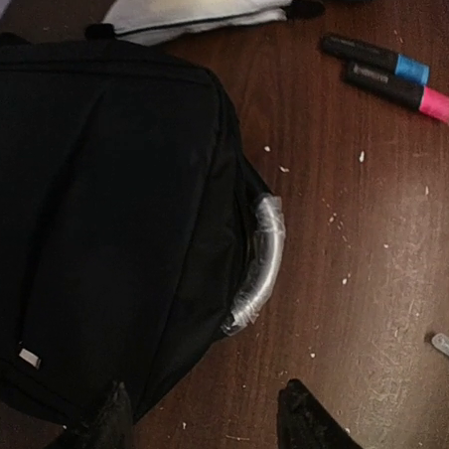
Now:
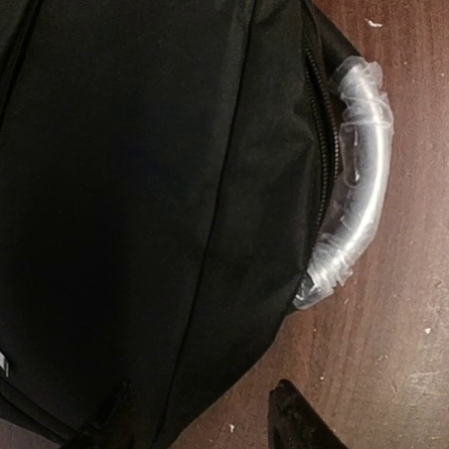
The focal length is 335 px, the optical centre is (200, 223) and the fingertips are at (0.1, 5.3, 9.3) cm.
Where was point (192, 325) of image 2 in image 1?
[166, 334]
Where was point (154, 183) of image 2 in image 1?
[149, 257]
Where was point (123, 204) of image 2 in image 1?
[132, 267]
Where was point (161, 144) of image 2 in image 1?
[155, 236]
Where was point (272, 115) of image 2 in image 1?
[214, 226]
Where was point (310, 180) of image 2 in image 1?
[232, 259]
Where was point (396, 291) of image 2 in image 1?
[289, 330]
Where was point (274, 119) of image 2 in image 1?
[215, 228]
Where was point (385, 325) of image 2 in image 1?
[284, 351]
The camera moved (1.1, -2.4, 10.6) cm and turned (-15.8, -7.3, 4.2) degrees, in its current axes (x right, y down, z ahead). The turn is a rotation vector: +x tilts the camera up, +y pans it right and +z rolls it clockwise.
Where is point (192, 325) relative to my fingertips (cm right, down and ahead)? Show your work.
Match in image 1: (166, 334)
Lens distortion: small
With the camera's turn undone = (166, 334) rotated by (15.8, 7.3, -4.2) degrees = (214, 238)
Parallax in y = 238 − 325 = -87 px
Pixels from centre = 238 − 223 = 15 px
Depth = (focal length × move down − pixels from centre × move ahead) ÷ parallax = (335 × (-2.4) − 15 × 10.6) ÷ (-87) = (-804 − 159) ÷ (-87) = -963 ÷ (-87) = 11.1 cm
Right of the camera = (x − centre x) × depth ÷ focal length = (192 − 200) × 11.1 ÷ 335 = -0.3 cm
Down from the camera = (y − centre y) × depth ÷ focal length = (325 − 223) × 11.1 ÷ 335 = 3.4 cm
Offset = (right, down, depth) − fingertips = (-0.3, 3.4, 11.1) − (0.1, 5.3, 9.3) = (-0.4, -1.9, 1.8) cm
Would closing now pinch that exact spot? no
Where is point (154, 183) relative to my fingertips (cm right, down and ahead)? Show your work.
Match in image 1: (149, 257)
Lens distortion: small
With the camera's turn undone = (149, 257) rotated by (15.8, 7.3, -4.2) degrees = (191, 166)
Parallax in x = 191 − 154 = 37 px
Pixels from centre = 191 − 200 = -9 px
Depth = (focal length × move right − pixels from centre × move ahead) ÷ parallax = (335 × 1.1 − (-9) × 10.6) ÷ 37 = (368.5 − (-95.4)) ÷ 37 = 463.9 ÷ 37 = 12.5 cm
Right of the camera = (x − centre x) × depth ÷ focal length = (154 − 200) × 12.5 ÷ 335 = -1.7 cm
Down from the camera = (y − centre y) × depth ÷ focal length = (183 − 223) × 12.5 ÷ 335 = -1.5 cm
Offset = (right, down, depth) − fingertips = (-1.7, -1.5, 12.5) − (0.1, 5.3, 9.3) = (-1.8, -6.8, 3.2) cm
Would closing now pinch that exact spot? no
